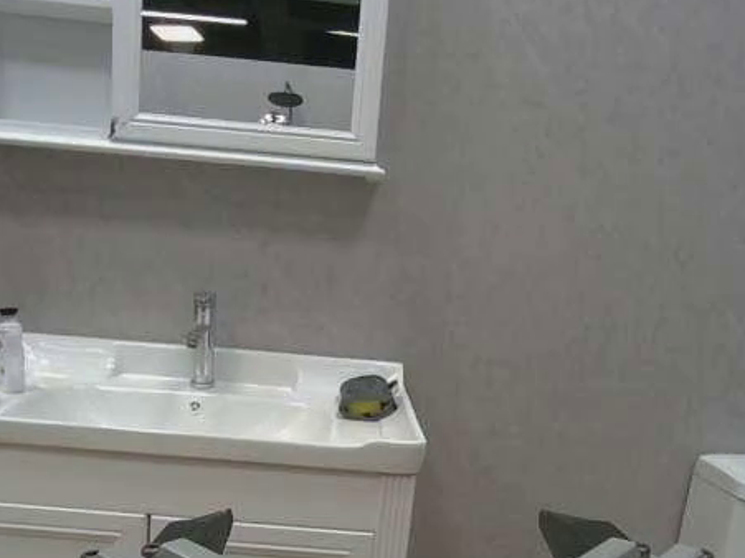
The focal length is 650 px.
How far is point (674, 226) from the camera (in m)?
1.309
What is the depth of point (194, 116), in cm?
118.5
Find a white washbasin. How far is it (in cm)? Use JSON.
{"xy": [111, 395], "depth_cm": 123.5}
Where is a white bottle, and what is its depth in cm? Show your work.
Pixel: (9, 332)
Opposite edges: (8, 307), (13, 393)
Size in the image = sqrt((13 - 8)^2 + (393 - 307)^2) = 86 px
Real size: about 15.1 cm
Depth = focal length * real size / size in the image = 650 * 15.1 / 86 = 114.1 cm
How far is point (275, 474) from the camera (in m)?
0.919
